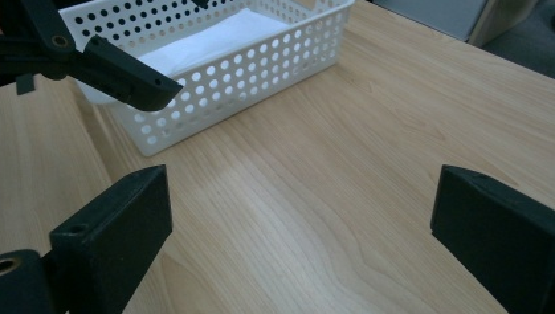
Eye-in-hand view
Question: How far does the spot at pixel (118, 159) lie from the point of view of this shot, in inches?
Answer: Looks like 11.5 in.

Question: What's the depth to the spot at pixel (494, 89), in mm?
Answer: Depth: 342 mm.

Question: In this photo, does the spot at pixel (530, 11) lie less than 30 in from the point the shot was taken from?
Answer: Nope

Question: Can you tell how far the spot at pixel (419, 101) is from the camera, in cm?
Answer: About 33.3 cm.

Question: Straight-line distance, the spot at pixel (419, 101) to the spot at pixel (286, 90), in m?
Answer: Approximately 0.155 m.

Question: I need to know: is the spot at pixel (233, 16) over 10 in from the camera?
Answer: Yep

